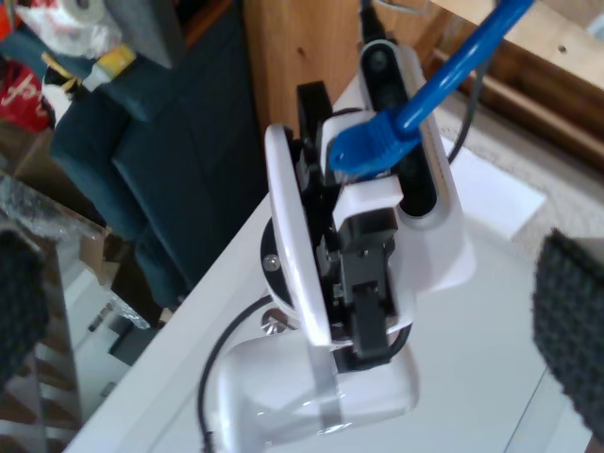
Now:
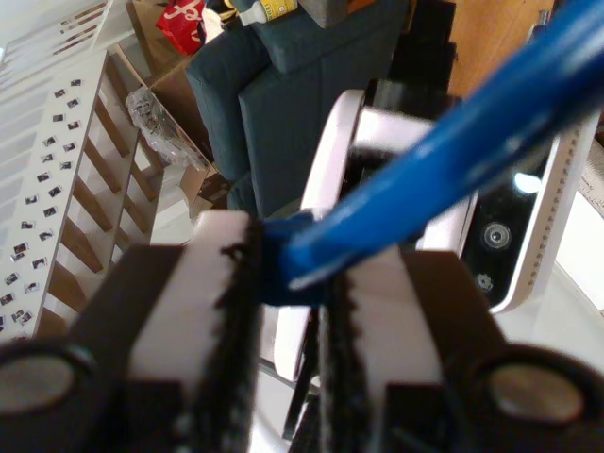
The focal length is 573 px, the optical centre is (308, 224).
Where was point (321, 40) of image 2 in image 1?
[171, 80]
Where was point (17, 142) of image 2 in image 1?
out of view
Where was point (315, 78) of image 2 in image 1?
[180, 116]
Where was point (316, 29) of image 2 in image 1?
[164, 72]
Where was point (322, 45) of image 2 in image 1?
[174, 84]
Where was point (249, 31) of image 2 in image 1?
[98, 95]
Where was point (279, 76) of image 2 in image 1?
[145, 127]
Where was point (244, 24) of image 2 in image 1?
[91, 89]
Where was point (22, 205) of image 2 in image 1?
out of view
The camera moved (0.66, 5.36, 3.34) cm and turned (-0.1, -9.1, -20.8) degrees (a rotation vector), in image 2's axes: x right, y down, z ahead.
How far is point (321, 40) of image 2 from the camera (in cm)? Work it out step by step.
In image 1: (171, 80)
Lens distortion: small
Without the rotation = (171, 80) rotated by (0.1, 9.1, 20.8) degrees = (321, 59)
Disparity in y = 59 − 40 = 19 px
Pixels from centre = 59 − 224 = -165 px
Depth = (focal length × move down − pixels from centre × move ahead) / disparity = (573 × 5.36 − (-165) × 3.34) / 19 = (3071.28 − (-551.1)) / 19 = 3622.38 / 19 = 190.7 cm
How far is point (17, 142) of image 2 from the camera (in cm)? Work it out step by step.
In image 1: out of view, so can't triangulate
Depth ≈ 290.1 cm
